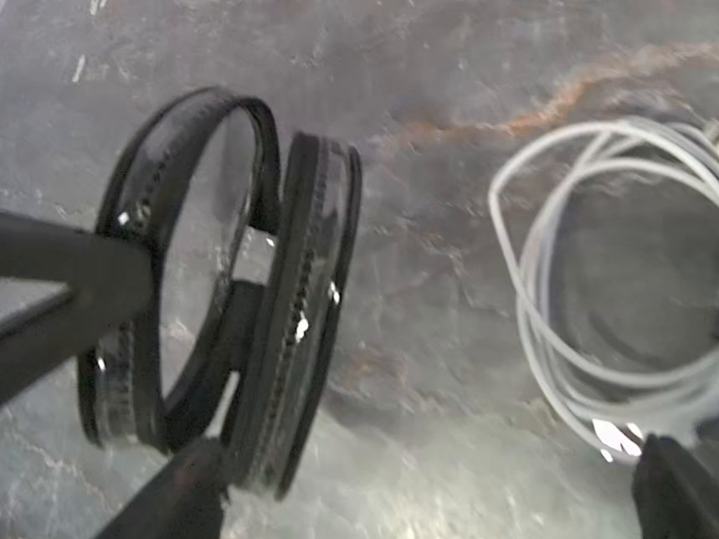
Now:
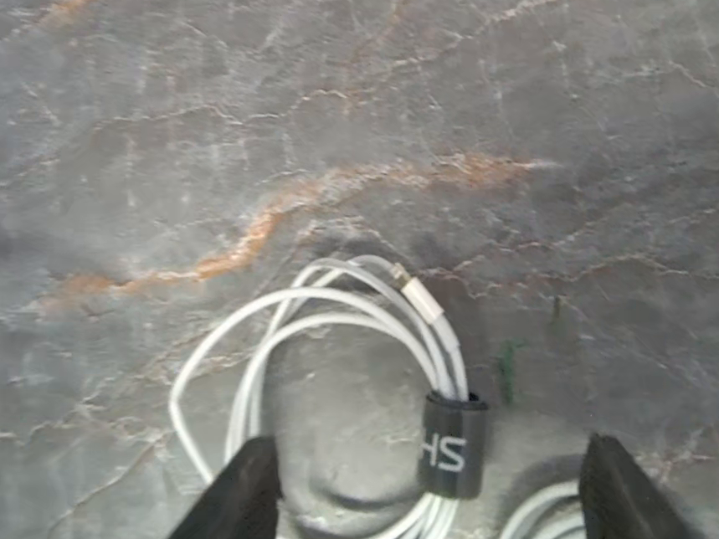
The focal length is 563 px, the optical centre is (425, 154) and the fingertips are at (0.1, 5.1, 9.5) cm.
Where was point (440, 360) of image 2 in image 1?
out of view
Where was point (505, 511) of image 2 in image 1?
out of view
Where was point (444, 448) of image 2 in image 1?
out of view
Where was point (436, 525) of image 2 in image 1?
out of view
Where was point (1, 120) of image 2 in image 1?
[372, 1]
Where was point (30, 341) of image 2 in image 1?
[370, 165]
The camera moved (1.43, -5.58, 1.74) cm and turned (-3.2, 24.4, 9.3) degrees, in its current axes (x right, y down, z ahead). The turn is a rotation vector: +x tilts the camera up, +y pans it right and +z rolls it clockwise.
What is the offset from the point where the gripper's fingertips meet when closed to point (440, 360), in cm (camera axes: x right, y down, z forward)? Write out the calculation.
Match in image 1: out of view, so can't triangulate
Estimated depth ≈ 16.2 cm
Right of the camera ≈ 0.5 cm
Down from the camera ≈ 5.5 cm
Offset = (right, down, depth) - fingertips = (0.5, 5.5, 16.2) - (0.1, 5.1, 9.5) = (0.4, 0.4, 6.7) cm
Between the fingers? no
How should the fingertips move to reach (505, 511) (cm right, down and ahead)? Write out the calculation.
Match in image 1: out of view, so can't triangulate
Estimated depth ≈ 16.2 cm
Right of the camera ≈ 2.3 cm
Down from the camera ≈ 9.6 cm
Offset = (right, down, depth) - fingertips = (2.3, 9.6, 16.2) - (0.1, 5.1, 9.5) = (2.2, 4.5, 6.7) cm
Between the fingers? no
